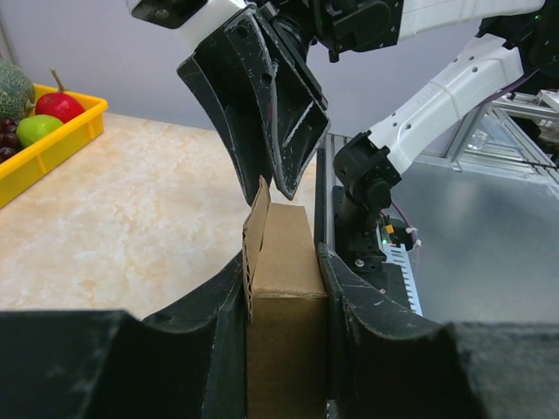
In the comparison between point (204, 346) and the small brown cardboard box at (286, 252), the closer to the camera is point (204, 346).
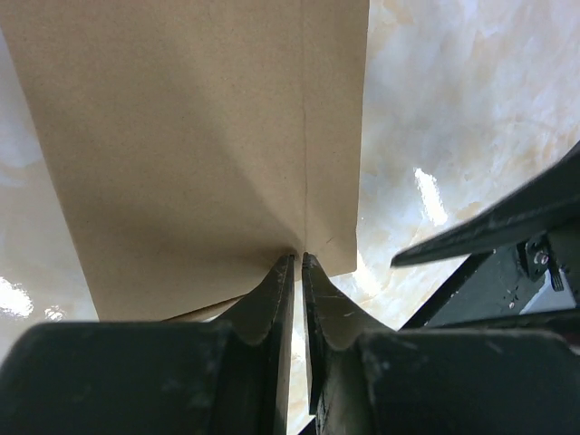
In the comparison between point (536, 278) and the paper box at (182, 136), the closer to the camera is the paper box at (182, 136).
